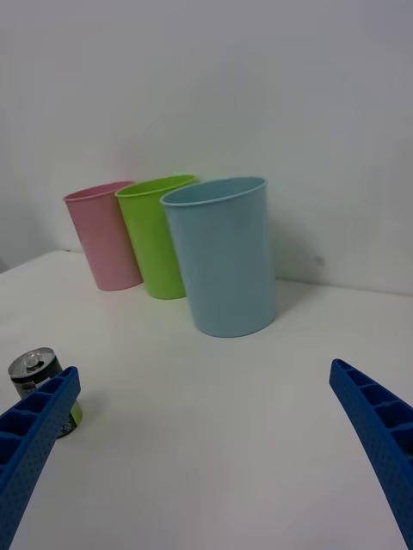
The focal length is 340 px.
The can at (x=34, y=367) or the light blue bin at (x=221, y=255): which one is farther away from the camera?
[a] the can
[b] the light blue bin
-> [b]
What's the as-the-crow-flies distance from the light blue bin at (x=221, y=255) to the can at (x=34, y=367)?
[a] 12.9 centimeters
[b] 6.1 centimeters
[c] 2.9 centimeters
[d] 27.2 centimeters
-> [d]
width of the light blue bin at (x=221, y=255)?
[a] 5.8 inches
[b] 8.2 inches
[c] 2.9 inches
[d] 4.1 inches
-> [a]
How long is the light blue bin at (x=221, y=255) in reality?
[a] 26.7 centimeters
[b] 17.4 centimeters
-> [a]
